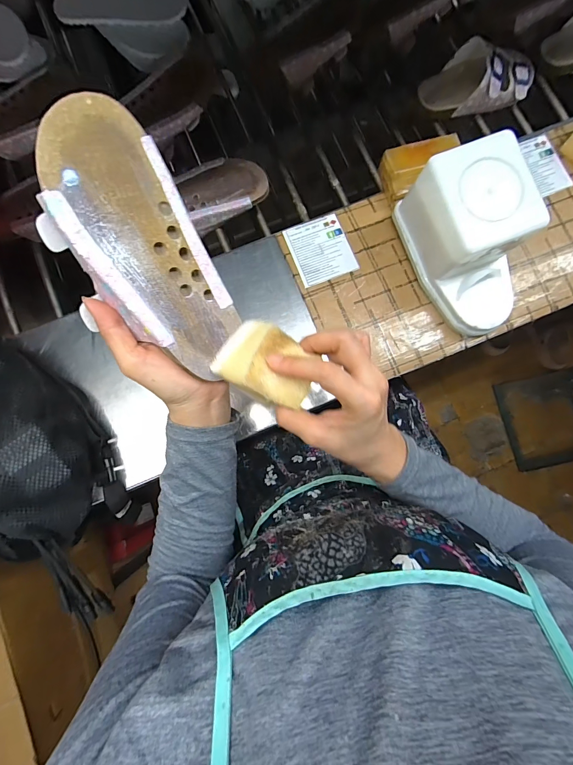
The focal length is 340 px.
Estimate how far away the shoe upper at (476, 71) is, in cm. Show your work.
Edges: (420, 84), (532, 84)
Actual size ≈ 16.8 cm
Size in the image = 532 - 420 = 112 px
Depth = focal length * actual size / size in the image = 340 * 16.8 / 112 = 51.0 cm
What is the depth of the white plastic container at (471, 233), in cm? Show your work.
Edges: (435, 154), (507, 320)
Actual size ≈ 20.6 cm
Size in the image = sqrt((507 - 435)^2 + (320 - 154)^2) = 181 px
Depth = focal length * actual size / size in the image = 340 * 20.6 / 181 = 38.7 cm
